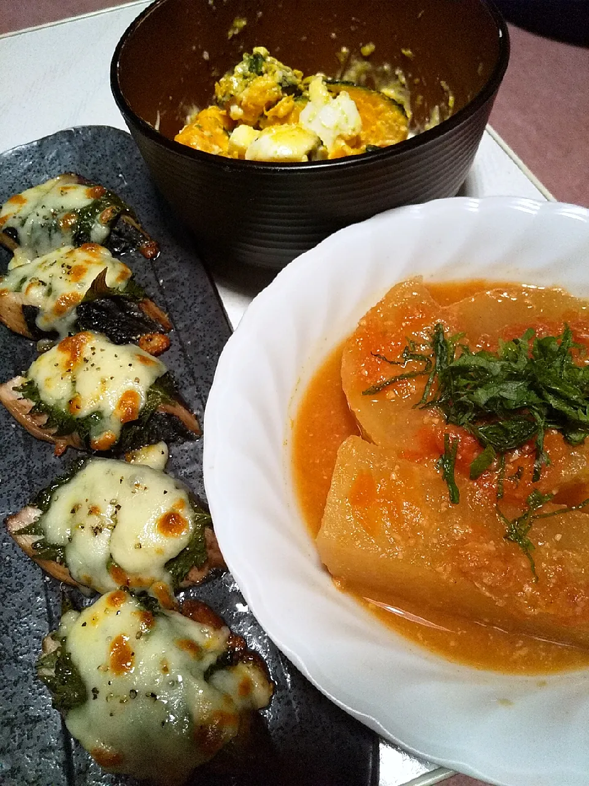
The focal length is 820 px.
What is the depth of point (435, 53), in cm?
29.3
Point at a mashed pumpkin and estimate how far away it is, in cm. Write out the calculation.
Position in the image: (291, 115)
Endpoints: (189, 117), (406, 118)
Span in the image = √((406 - 189)² + (118 - 117)²) = 217 px
Actual span ≈ 7.8 cm
Distance from the camera = focal length · actual span / span in the image = 820 · 7.8 / 217 = 29.5 cm
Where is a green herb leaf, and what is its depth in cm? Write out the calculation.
Position in the image: (62, 678)
Endpoints: (53, 634), (72, 709)
Span in the image = √((72 - 53)² + (709 - 634)²) = 77 px
Actual span ≈ 2.2 cm
Distance from the camera = focal length · actual span / span in the image = 820 · 2.2 / 77 = 23.4 cm
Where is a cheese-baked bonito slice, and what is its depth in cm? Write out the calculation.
Position in the image: (118, 529)
Endpoints: (10, 516), (215, 543)
Span in the image = √((215 - 10)² + (543 - 516)²) = 207 px
Actual span ≈ 6.3 cm
Distance from the camera = focal length · actual span / span in the image = 820 · 6.3 / 207 = 25.0 cm
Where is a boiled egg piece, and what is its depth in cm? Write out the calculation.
Position in the image: (283, 143)
Endpoints: (246, 151), (319, 139)
Span in the image = √((319 - 246)² + (151 - 139)²) = 74 px
Actual span ≈ 2.4 cm
Distance from the camera = focal length · actual span / span in the image = 820 · 2.4 / 74 = 26.6 cm
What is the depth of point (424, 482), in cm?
21.9
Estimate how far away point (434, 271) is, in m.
0.263
